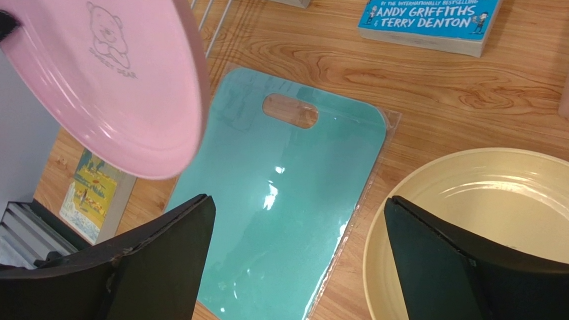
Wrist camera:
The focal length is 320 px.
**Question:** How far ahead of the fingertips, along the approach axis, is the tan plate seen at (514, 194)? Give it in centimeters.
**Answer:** 6.9 centimeters

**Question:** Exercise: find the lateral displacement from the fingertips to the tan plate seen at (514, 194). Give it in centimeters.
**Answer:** right 18.1 centimeters

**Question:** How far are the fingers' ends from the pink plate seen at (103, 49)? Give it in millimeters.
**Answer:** 174 millimeters

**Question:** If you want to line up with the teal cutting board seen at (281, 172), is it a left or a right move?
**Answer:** left

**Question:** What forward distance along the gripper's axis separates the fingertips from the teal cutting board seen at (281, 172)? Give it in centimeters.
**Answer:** 15.9 centimeters

